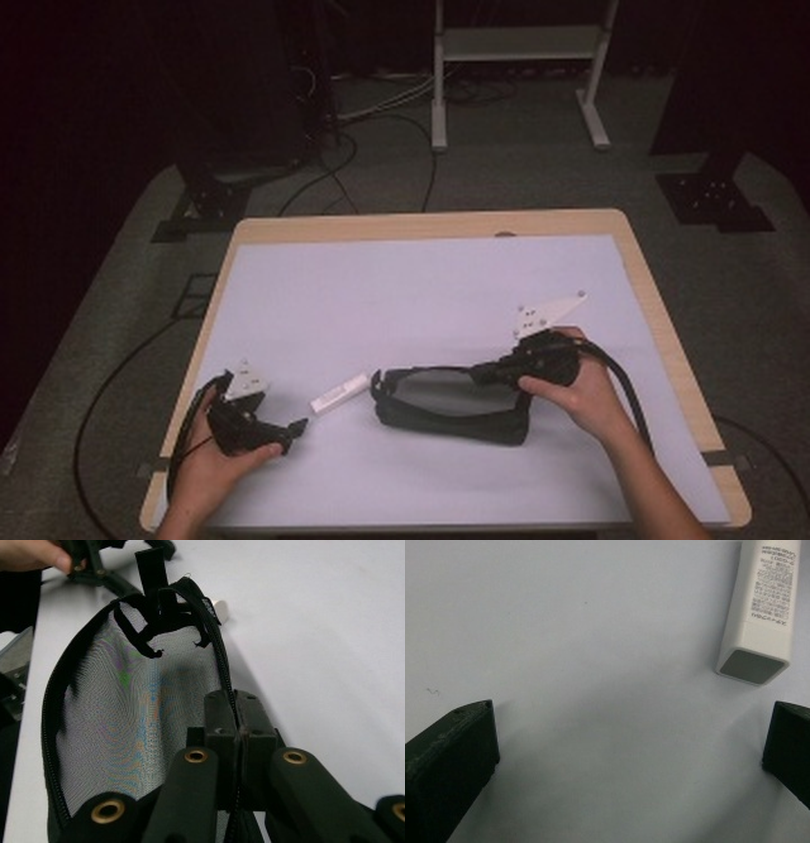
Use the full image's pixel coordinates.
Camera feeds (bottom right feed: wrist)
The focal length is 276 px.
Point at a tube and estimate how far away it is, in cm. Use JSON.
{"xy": [763, 610], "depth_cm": 10.2}
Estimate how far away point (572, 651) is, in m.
0.12
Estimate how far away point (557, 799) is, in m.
0.10
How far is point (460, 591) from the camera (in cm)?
13.7
